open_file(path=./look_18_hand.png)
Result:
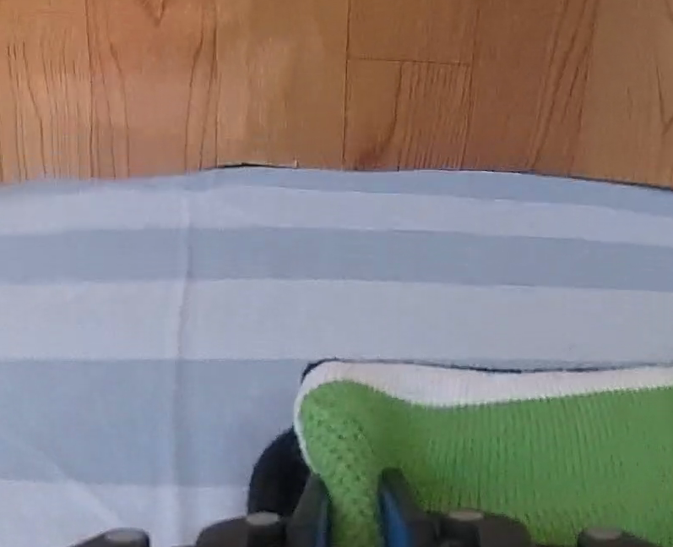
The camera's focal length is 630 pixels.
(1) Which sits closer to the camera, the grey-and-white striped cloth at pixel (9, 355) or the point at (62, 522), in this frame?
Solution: the point at (62, 522)
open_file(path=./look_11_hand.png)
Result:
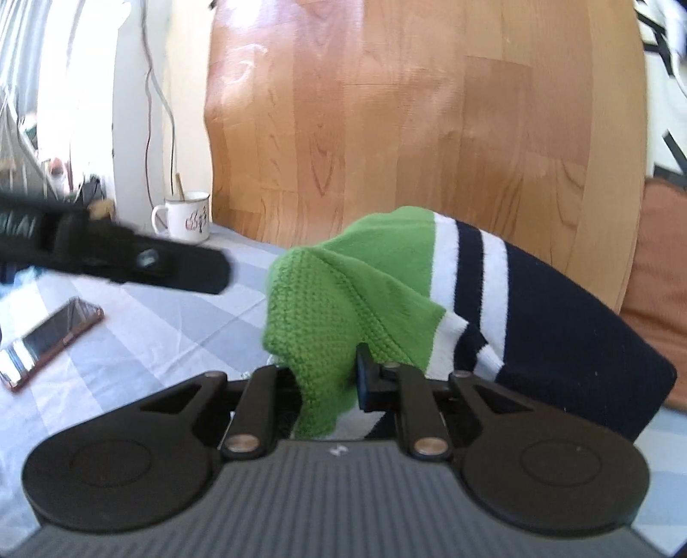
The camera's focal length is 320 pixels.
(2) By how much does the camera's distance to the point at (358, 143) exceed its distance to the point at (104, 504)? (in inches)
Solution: 14.8 inches
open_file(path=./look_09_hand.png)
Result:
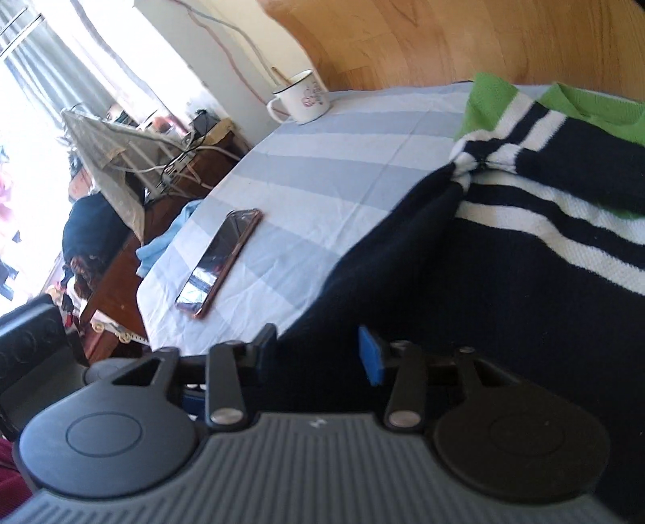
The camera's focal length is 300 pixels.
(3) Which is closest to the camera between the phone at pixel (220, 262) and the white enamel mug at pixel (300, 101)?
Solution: the phone
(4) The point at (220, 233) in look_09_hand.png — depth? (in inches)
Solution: 16.7 inches
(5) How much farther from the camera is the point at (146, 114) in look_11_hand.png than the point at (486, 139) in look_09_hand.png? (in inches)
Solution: 13.9 inches
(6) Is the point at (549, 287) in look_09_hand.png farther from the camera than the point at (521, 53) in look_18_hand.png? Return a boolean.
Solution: false
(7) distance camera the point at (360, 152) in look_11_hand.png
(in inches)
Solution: 16.2 inches
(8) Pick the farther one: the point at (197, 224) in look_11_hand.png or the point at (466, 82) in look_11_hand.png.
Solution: the point at (197, 224) in look_11_hand.png
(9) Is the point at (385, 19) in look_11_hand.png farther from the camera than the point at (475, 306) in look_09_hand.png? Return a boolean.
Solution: true
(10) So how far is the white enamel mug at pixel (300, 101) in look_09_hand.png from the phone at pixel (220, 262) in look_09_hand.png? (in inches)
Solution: 13.3 inches
